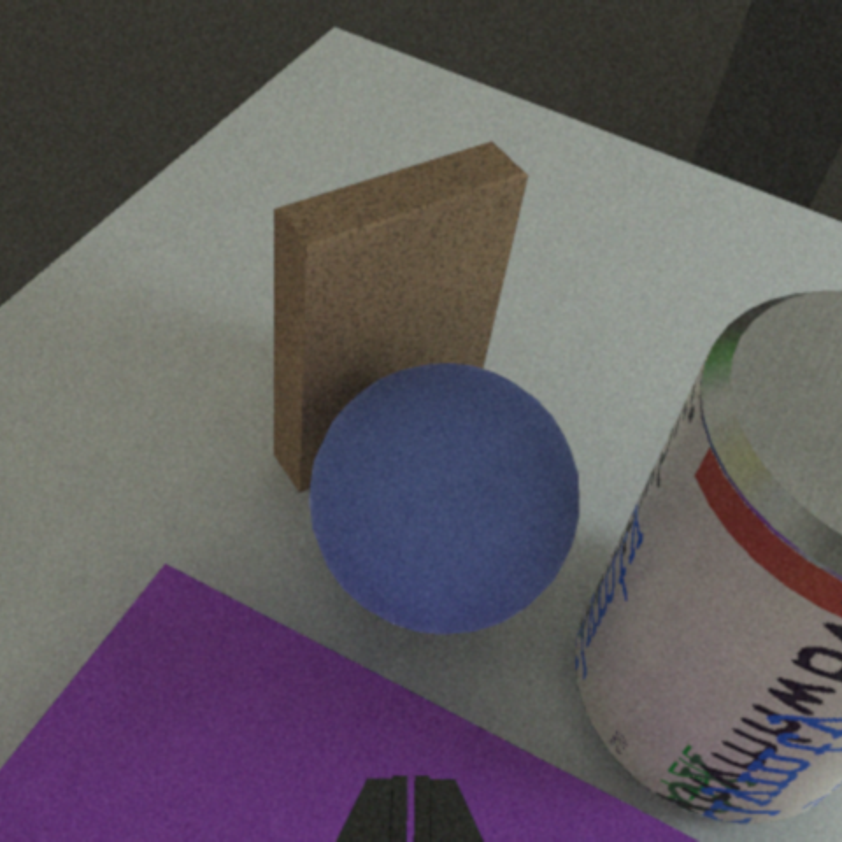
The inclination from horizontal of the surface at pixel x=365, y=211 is 0 degrees.
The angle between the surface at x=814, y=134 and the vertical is 0 degrees.
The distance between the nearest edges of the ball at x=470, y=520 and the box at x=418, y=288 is 0.5cm.
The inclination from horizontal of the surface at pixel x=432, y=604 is 83 degrees.
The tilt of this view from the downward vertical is 40 degrees.
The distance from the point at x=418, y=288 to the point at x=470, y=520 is 6.4cm.
